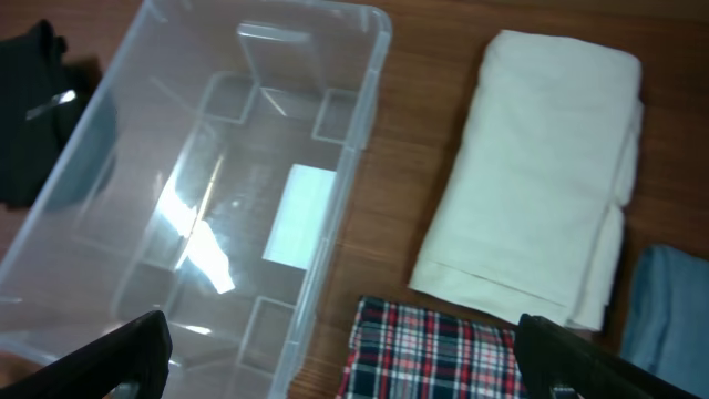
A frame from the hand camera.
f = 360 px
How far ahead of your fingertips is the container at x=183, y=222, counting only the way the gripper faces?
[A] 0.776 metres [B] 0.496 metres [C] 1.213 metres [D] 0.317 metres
[D] 0.317 metres

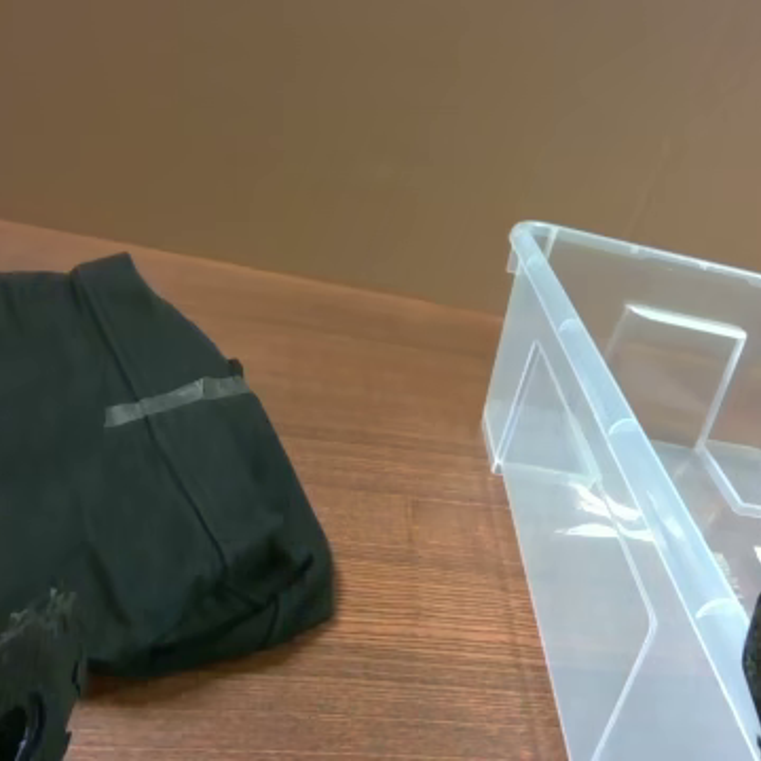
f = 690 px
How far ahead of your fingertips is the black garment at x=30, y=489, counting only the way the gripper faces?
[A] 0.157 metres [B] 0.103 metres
[A] 0.157 metres

